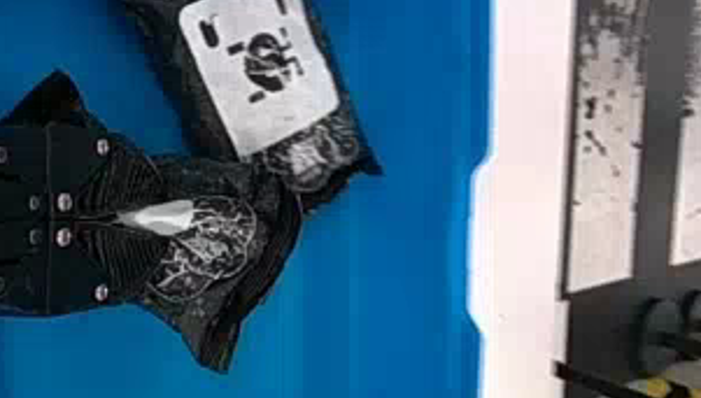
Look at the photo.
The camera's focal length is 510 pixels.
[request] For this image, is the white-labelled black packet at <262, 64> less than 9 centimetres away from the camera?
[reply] No.
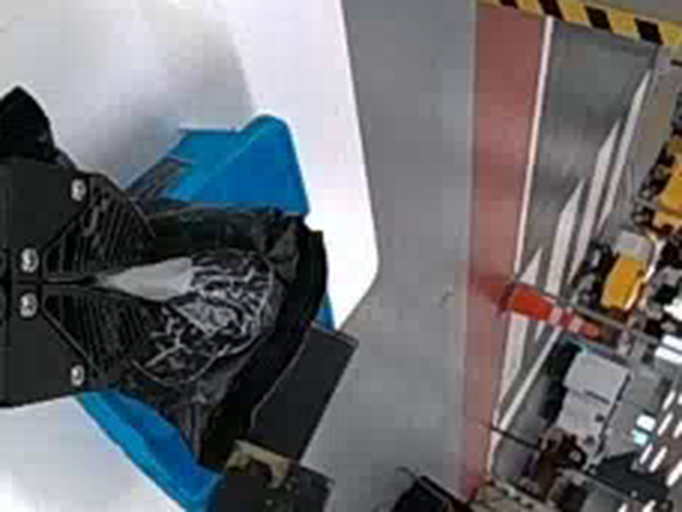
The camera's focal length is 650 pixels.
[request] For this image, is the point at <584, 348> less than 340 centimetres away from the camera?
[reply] No.
